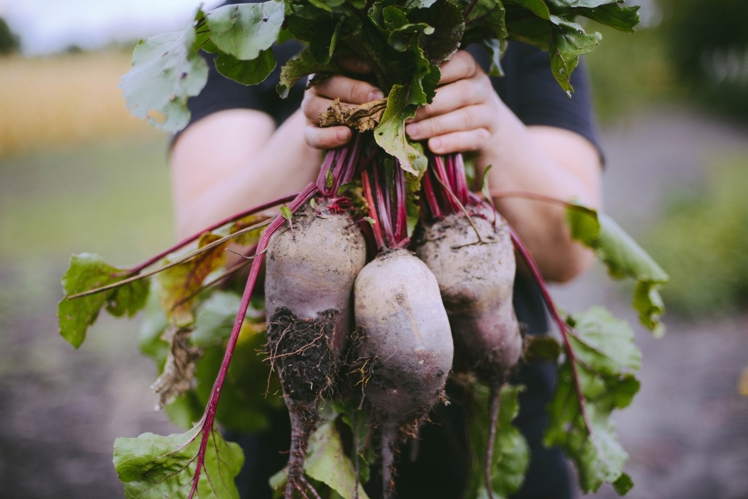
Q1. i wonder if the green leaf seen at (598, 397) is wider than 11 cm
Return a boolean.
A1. False

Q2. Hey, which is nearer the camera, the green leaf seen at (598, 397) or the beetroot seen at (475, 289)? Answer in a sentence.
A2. In the comparison between the green leaf seen at (598, 397) and the beetroot seen at (475, 289), the closer to the camera is the beetroot.

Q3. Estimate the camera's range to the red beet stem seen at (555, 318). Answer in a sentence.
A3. Relative to the camera, the red beet stem seen at (555, 318) sits at a depth of 51.4 cm.

